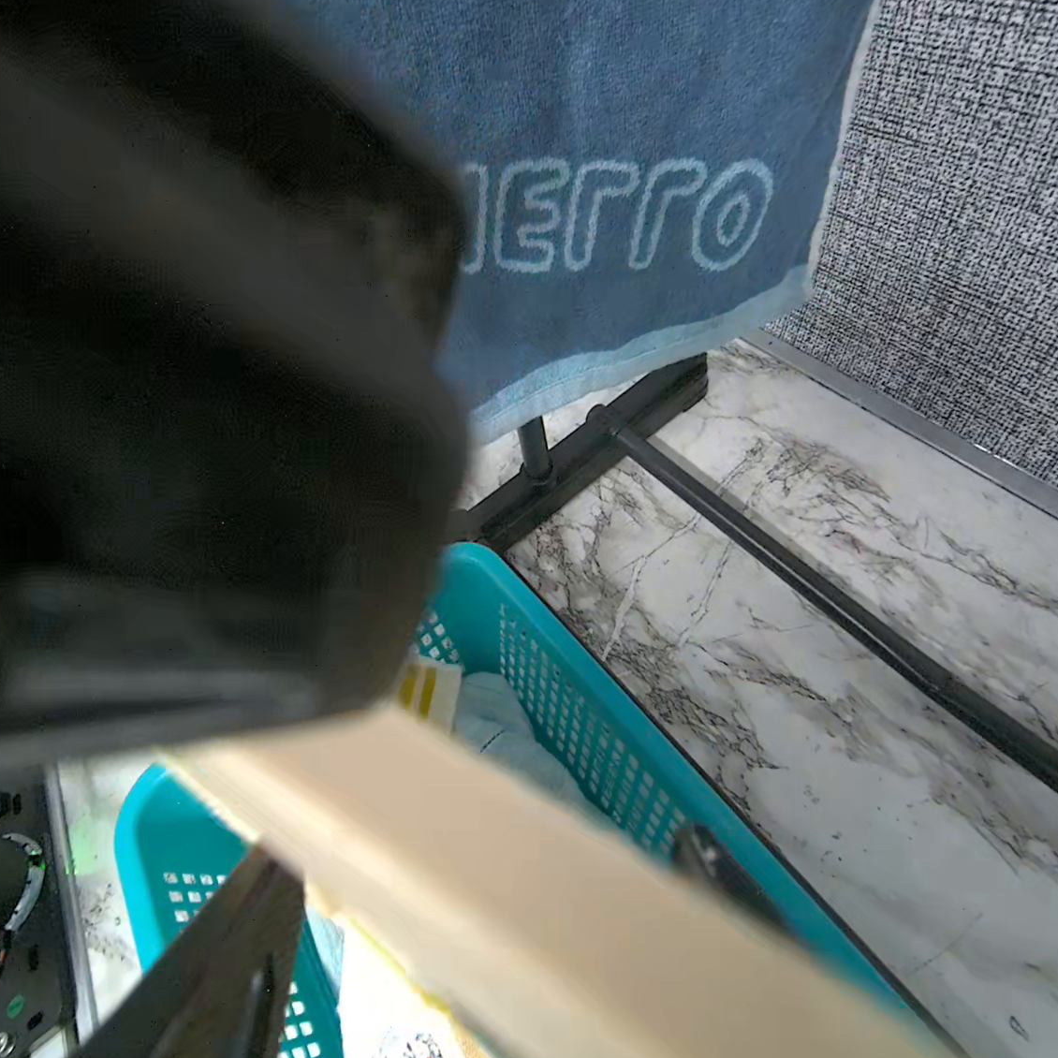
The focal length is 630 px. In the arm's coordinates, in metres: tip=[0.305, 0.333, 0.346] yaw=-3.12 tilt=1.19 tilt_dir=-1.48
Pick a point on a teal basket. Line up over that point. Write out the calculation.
Teal basket: at (183, 851)
Spot straight below the gripper: (598, 1032)
Gap right in the picture ≈ -0.221 m
Gap up in the picture ≈ 0.071 m
Picture right, in the arm's axes = (cos(yaw), sin(yaw)) = (cos(-3.12), sin(-3.12)) = (-1.000, -0.022)
Picture up, in the arm's axes = (-sin(yaw), cos(yaw)) = (0.022, -1.000)
Move = gap right × picture right + gap up × picture up = -0.221 × (-1.000, -0.022) + 0.071 × (0.022, -1.000) = (0.223, -0.066) m
New position = tip + move = (0.305, 0.333) + (0.223, -0.066) = (0.528, 0.267) m
Distance to move = √(0.223² + (-0.066)²) = 0.233 m
Lined up before moving (within 0.02 m)? 0.233 ≥ 0.02, so no
